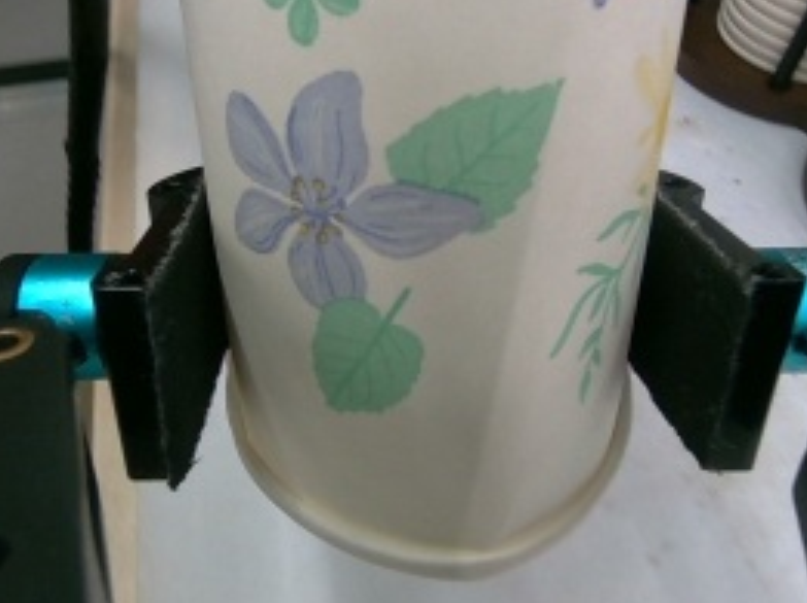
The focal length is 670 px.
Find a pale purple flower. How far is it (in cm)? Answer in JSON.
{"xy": [403, 218], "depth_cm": 7.1}
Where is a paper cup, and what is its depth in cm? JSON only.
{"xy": [434, 20], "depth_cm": 6.1}
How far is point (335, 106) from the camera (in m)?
0.067
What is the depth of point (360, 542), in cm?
9.2
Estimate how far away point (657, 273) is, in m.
0.091
